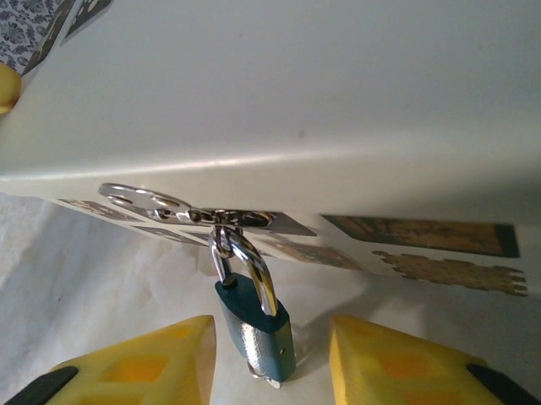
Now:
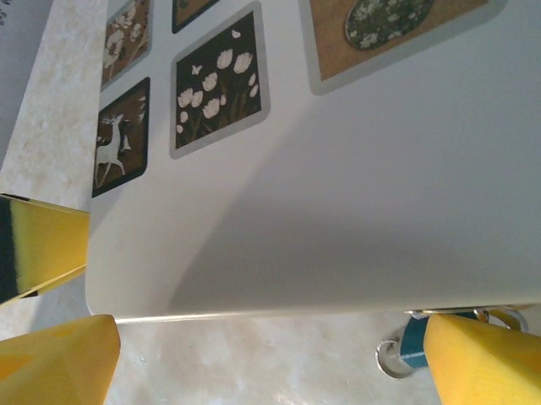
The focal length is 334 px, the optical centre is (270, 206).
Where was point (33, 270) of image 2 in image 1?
out of view
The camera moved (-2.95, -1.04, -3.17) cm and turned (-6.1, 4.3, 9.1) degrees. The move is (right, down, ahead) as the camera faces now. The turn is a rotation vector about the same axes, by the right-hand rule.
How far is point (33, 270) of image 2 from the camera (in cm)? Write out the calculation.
In image 1: out of view, so can't triangulate
Depth by eye ≈ 12.4 cm
